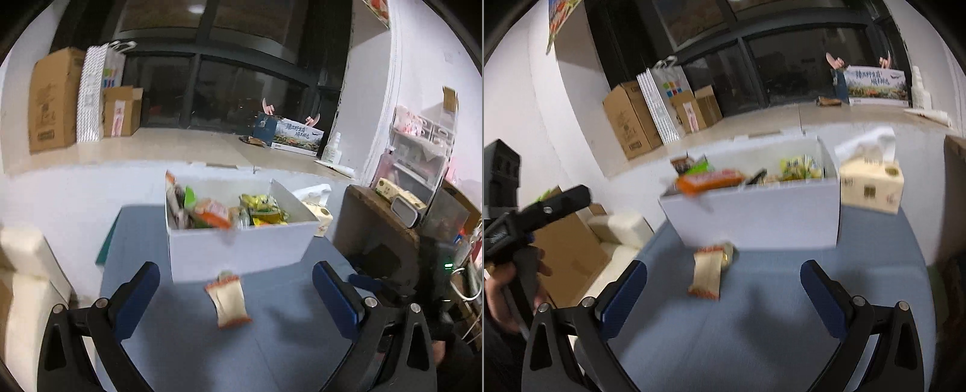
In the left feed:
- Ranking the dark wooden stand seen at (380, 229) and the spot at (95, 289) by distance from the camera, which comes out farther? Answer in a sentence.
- Ranking the dark wooden stand seen at (380, 229) and the spot at (95, 289) by depth, the farther comes out as the dark wooden stand seen at (380, 229).
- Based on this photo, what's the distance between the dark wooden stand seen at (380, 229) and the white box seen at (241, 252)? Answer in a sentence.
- The distance of the dark wooden stand seen at (380, 229) from the white box seen at (241, 252) is about 130.4 cm.
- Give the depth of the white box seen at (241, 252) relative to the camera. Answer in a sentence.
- The range from the camera to the white box seen at (241, 252) is 30.8 cm.
